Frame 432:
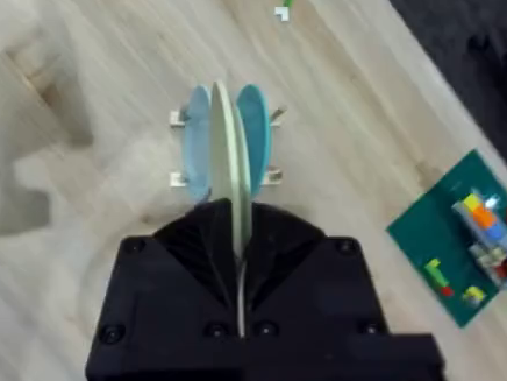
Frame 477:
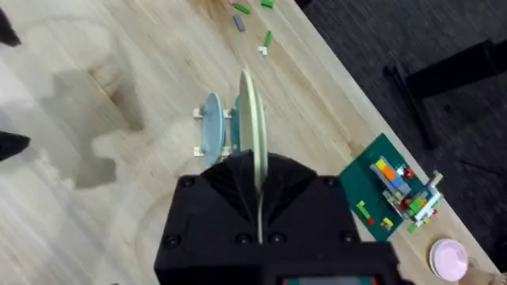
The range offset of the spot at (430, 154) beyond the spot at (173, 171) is 47.2 inches.
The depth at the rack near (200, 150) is 19.7 inches.
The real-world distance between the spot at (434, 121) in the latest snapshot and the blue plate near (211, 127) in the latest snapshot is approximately 67.2 inches.
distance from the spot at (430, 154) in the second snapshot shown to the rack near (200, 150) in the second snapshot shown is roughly 64.7 inches
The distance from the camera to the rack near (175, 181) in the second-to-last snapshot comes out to 18.3 inches.
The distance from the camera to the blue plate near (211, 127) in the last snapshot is 18.0 inches.
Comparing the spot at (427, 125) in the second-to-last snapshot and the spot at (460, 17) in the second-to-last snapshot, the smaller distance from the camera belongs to the spot at (427, 125) in the second-to-last snapshot.
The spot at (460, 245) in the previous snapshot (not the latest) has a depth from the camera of 21.5 inches.
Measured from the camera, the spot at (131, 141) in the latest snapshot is 19.4 inches away.
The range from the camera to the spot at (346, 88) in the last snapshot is 23.7 inches.
